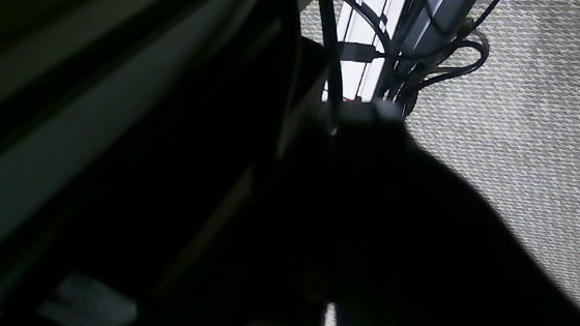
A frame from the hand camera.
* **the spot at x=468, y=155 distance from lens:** 578 mm
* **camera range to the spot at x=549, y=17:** 457 mm
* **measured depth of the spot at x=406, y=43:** 477 mm
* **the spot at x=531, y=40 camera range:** 476 mm
